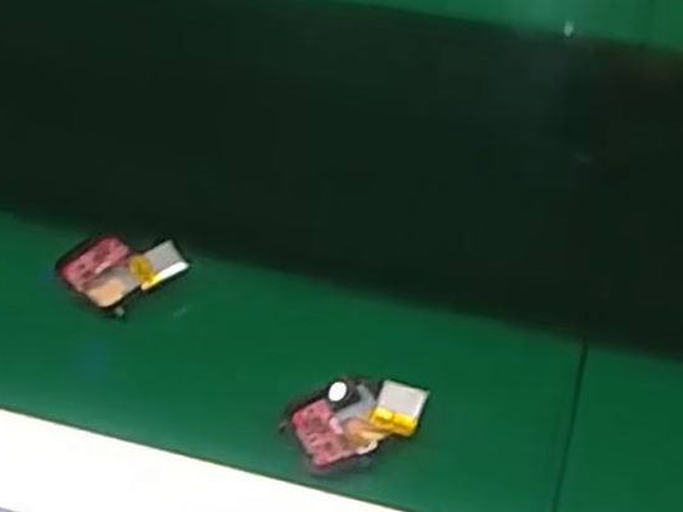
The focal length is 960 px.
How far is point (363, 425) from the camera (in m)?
0.40
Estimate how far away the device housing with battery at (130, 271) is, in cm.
45.2
